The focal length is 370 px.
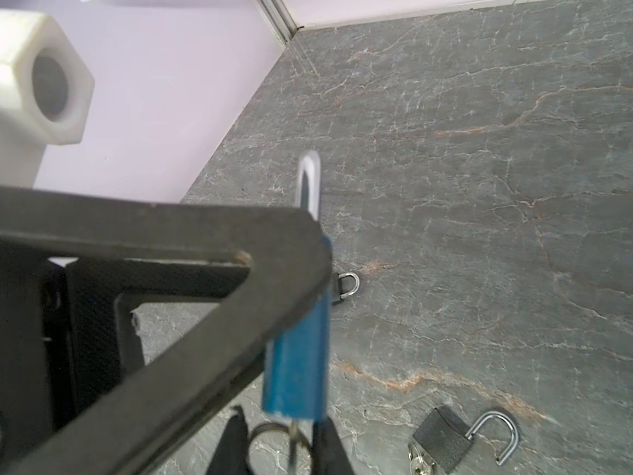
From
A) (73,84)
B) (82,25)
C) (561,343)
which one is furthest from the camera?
(82,25)

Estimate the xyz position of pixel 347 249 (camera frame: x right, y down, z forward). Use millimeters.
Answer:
(33, 12, 428)

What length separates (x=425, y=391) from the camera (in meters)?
0.322

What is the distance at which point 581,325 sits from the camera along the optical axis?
29.5cm

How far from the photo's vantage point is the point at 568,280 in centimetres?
31.3

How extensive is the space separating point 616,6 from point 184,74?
0.609 metres

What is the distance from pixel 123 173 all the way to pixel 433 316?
0.549 metres

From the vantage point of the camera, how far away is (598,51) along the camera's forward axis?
0.395 meters

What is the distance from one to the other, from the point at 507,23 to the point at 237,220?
0.527 m

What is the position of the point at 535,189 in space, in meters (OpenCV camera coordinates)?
(0.196, -0.042, 0.359)

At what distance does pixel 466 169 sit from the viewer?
0.403 meters

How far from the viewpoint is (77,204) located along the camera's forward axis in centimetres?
6.7

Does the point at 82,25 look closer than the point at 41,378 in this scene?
No

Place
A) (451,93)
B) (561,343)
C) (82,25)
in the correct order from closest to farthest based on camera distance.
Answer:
1. (561,343)
2. (451,93)
3. (82,25)

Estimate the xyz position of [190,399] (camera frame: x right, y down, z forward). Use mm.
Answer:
(-21, 25, 61)

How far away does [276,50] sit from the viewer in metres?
0.787

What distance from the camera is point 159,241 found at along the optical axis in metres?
0.069

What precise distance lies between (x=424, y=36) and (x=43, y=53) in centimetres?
53.6

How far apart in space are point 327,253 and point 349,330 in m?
0.320

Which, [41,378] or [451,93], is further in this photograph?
[451,93]

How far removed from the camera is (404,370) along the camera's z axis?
1.108 ft

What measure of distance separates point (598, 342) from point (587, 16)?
33.2 cm

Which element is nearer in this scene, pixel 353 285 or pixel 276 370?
pixel 276 370
